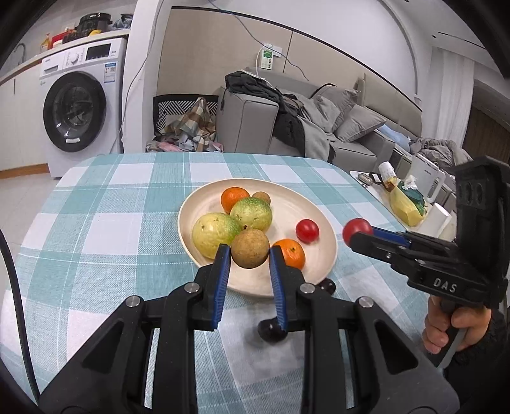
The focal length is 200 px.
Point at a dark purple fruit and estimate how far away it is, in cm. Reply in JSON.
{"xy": [270, 331], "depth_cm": 13.1}
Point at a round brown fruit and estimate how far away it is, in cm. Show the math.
Position in the image: (250, 245)
Opposite edges: (230, 248), (269, 248)
Size in pixels = 269 − 230 = 39 px
Actual size ≈ 2.3 cm
Depth = focal length × actual size ÷ size in pixels = 200 × 2.3 ÷ 39 = 11.8 cm
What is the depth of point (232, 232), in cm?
18.2
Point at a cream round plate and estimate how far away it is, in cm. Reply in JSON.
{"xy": [291, 207], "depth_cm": 29.8}
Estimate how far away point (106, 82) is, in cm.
67.0
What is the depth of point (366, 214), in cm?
34.7
